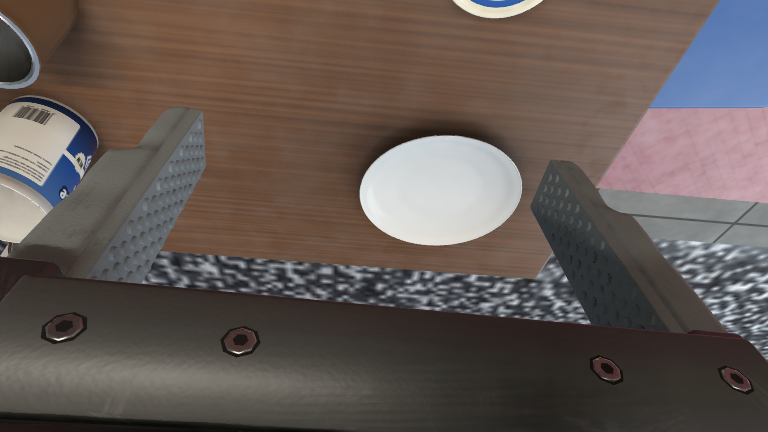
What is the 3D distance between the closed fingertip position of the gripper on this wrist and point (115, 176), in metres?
0.077

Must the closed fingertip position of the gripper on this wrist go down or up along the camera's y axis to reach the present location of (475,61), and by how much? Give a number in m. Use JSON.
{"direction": "up", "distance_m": 0.133}

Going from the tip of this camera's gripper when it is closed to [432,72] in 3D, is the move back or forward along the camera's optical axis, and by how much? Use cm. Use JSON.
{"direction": "forward", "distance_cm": 30.9}

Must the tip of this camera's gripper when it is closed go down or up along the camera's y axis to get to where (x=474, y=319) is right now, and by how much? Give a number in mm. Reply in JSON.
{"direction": "down", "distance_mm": 33}

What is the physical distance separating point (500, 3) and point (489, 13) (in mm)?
12

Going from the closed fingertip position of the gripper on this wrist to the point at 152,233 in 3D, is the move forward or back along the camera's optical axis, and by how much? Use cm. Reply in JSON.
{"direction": "back", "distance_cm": 4.5}

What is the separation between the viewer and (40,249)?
0.268 feet

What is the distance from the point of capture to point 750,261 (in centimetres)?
196.4

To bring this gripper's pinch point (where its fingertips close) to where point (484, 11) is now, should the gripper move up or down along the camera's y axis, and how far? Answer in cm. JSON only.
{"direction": "up", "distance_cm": 16.1}

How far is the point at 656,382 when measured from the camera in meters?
0.065

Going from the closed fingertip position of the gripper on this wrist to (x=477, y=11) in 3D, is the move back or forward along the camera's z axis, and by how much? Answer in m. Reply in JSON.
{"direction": "forward", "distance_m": 0.251}

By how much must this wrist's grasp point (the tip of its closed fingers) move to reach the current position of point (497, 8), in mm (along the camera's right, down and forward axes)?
(100, -163, 250)

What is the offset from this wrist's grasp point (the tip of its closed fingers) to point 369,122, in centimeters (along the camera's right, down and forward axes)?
(-1.5, -8.6, 35.8)

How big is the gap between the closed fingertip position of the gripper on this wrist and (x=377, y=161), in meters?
0.380

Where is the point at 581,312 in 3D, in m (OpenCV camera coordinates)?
(1.002, 0.489, 2.338)

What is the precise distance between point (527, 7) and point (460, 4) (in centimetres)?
5.8

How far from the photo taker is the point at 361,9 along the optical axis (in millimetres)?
413

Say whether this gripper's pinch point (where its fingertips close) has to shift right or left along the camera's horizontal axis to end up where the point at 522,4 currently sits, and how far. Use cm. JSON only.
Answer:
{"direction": "right", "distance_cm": 12.1}

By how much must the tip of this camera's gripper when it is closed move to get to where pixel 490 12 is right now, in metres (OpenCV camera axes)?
(0.094, -0.160, 0.252)
